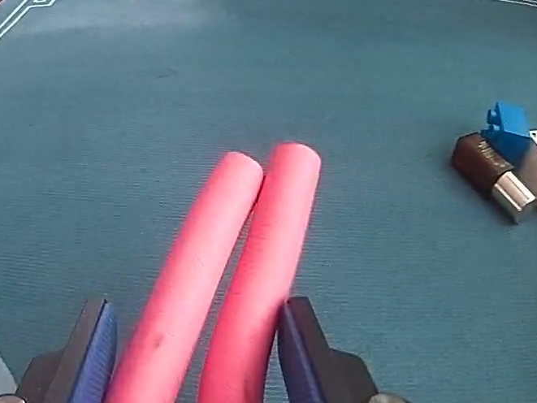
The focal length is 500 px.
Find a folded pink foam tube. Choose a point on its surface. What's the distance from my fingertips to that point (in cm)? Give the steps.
Where the fingertips would meet: pixel (194, 315), depth ≈ 13.1 cm
Folded pink foam tube: pixel (222, 321), depth ≈ 11.2 cm
Forward = object depth - fingertip depth = 11.2 - 13.1 = -1.9 cm
Right of the fingertips ≈ 0.6 cm
Down from the fingertips ≈ -0.4 cm
Straight-line distance = √(forward² + right² + down²) = √((-1.9)² + 0.6² + (-0.4)²) = 2.0 cm
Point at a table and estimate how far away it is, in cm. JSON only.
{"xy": [165, 85], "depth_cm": 34.4}
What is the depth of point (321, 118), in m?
0.309
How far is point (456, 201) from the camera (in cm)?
24.8
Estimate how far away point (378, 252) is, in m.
0.227
